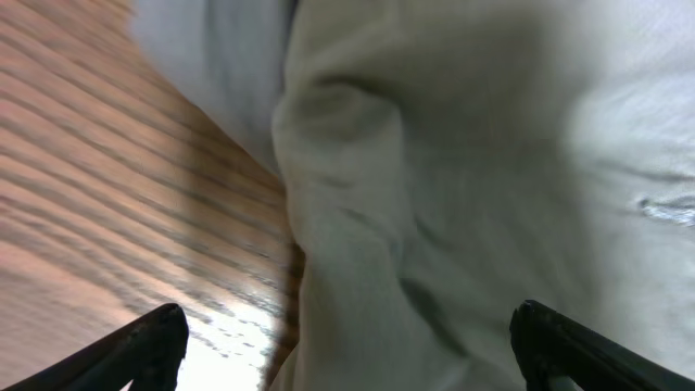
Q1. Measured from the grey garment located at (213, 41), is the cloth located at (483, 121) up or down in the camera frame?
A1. Down.

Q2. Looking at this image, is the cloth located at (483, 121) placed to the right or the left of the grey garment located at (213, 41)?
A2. Right.

